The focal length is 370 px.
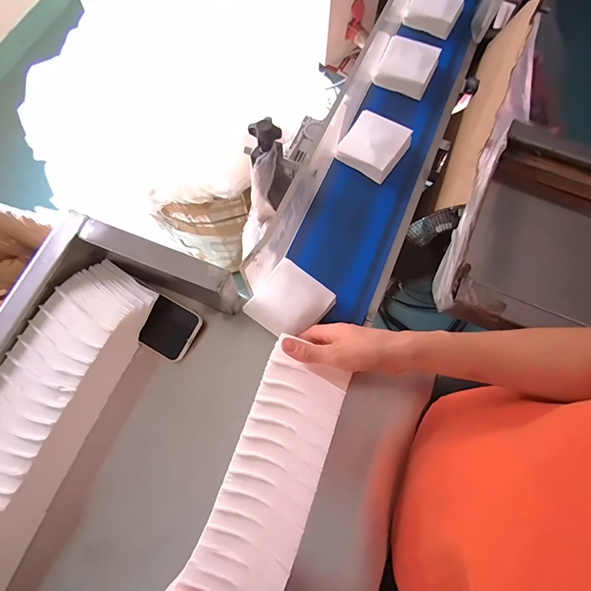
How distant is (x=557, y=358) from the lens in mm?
354

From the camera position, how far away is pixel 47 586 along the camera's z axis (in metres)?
0.44

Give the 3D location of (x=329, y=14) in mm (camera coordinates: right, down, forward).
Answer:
(146, -1213, 1581)

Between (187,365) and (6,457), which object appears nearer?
(6,457)

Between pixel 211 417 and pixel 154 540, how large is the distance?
0.16 meters

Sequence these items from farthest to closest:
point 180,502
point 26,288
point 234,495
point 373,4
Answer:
point 373,4
point 180,502
point 26,288
point 234,495

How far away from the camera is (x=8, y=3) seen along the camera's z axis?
1.72 meters

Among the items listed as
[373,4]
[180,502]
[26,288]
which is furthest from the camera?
[373,4]

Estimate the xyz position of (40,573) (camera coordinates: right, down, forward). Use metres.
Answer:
(-0.310, 0.337, 0.444)

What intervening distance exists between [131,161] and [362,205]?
2.365 feet

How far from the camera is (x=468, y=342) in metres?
0.37

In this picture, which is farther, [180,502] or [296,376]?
[180,502]

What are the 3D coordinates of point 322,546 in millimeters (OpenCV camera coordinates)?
(46, 419, 611)

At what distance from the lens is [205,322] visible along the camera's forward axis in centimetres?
53.6

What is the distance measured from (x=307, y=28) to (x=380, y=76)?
4.203 ft

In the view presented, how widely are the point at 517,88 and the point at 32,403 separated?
146.5cm

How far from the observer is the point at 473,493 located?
0.925 feet

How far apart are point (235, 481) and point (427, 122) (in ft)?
2.11

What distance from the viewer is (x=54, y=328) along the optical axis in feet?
1.43

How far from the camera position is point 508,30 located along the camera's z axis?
623 millimetres

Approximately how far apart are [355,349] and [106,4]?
107.2 centimetres

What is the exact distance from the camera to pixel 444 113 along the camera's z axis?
0.69m

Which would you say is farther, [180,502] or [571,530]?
[180,502]
